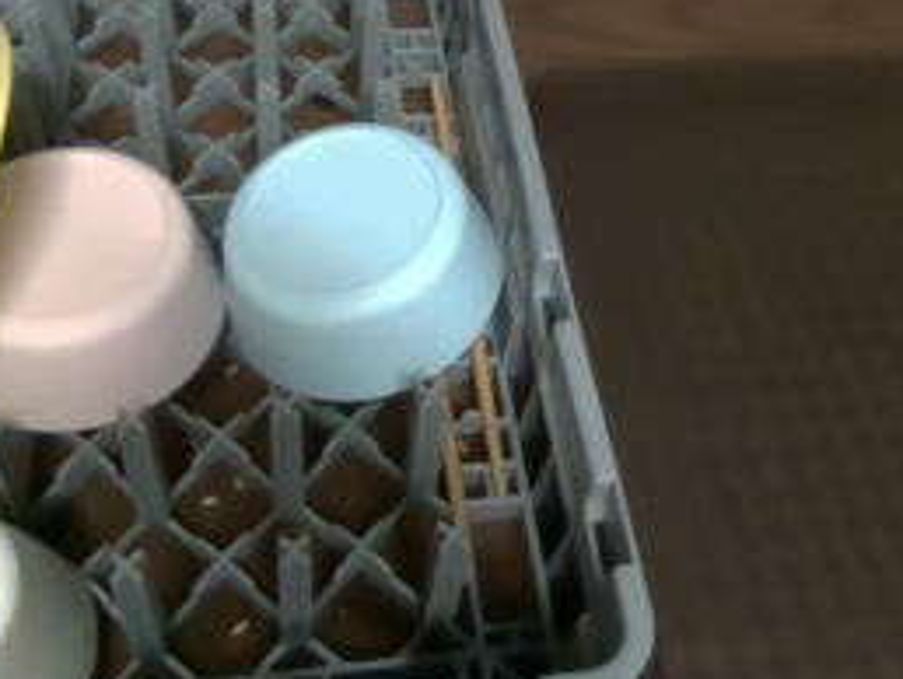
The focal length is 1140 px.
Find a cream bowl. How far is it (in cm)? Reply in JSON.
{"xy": [75, 288], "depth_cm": 42.3}
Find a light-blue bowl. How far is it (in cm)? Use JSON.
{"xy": [358, 257], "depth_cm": 43.6}
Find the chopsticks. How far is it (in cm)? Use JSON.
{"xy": [488, 411], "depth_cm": 48.8}
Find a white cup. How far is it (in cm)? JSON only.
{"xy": [26, 603], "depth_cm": 35.2}
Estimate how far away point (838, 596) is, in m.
0.473
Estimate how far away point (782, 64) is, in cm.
66.3
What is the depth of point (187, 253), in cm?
44.4
